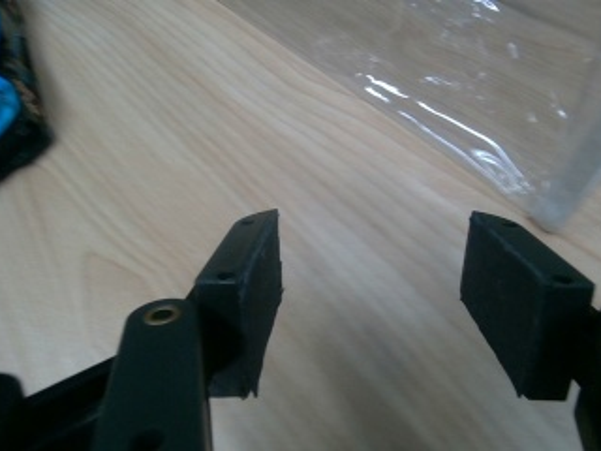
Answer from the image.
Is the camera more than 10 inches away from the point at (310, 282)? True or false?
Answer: False.
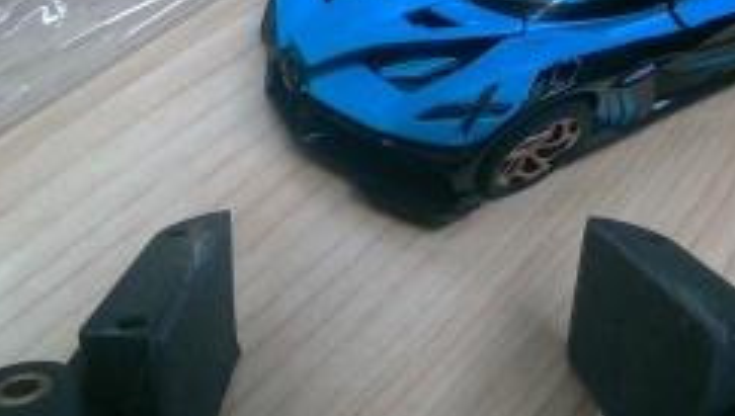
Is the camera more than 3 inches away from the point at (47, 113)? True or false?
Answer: True.
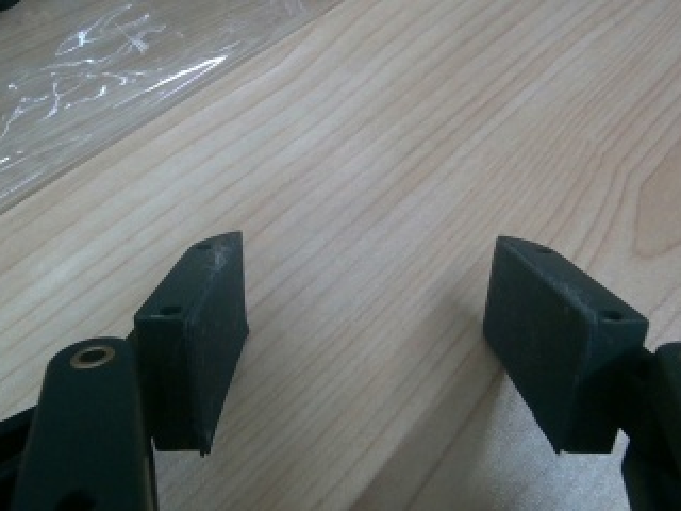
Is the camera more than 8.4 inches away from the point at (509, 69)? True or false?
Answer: False.
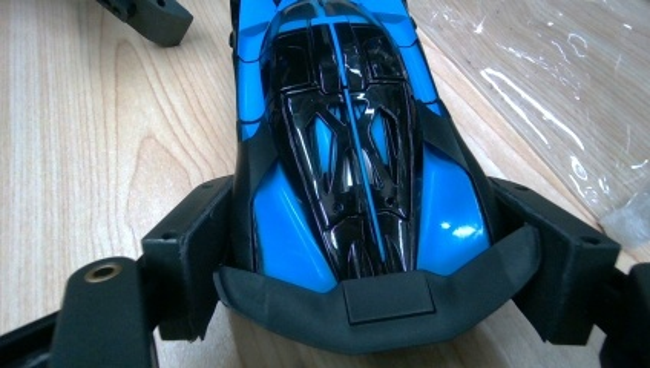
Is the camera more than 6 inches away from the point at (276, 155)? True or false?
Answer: False.
